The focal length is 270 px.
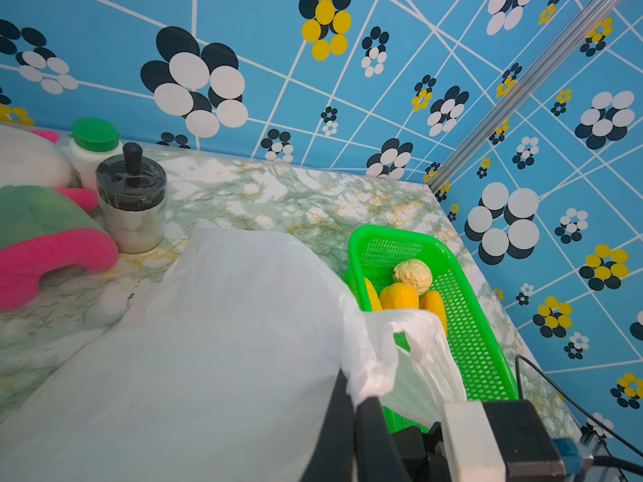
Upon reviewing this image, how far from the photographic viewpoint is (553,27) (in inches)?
21.17

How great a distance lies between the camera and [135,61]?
0.42 metres

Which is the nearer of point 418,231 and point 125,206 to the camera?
point 125,206

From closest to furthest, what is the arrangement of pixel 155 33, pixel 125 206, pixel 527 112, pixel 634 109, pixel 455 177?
pixel 125 206
pixel 155 33
pixel 634 109
pixel 527 112
pixel 455 177

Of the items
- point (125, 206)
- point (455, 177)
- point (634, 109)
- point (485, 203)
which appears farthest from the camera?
point (455, 177)

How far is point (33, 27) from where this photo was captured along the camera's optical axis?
36.3 centimetres

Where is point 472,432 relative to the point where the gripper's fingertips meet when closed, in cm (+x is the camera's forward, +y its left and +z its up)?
(3.2, -6.3, -4.2)

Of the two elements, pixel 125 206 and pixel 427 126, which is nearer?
pixel 125 206

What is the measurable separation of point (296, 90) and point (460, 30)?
351 mm

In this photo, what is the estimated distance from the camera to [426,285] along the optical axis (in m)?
0.52

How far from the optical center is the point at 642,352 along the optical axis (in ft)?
1.64

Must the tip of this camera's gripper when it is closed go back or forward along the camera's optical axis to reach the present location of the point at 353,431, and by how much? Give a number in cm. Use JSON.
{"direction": "back", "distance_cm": 2.4}

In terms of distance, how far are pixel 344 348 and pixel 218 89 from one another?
0.51 m

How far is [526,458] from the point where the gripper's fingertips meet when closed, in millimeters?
88

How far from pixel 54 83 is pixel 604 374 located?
1.13 m

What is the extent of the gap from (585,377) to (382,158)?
698 millimetres

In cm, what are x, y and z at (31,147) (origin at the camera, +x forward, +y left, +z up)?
(33.2, 31.5, 9.7)

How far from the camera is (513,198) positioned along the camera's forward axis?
0.70m

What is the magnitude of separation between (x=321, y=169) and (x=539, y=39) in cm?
59.4

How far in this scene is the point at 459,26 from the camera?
489 millimetres

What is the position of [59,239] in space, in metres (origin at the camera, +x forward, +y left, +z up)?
(0.299, 0.255, 0.003)

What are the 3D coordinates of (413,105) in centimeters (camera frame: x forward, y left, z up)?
(61.9, -22.5, 30.9)

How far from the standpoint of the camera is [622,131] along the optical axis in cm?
50.0

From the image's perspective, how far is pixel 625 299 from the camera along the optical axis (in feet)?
1.69

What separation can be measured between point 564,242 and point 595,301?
0.14m

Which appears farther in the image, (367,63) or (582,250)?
(582,250)

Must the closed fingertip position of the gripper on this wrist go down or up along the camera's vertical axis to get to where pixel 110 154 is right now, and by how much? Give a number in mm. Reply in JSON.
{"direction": "up", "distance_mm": 142}
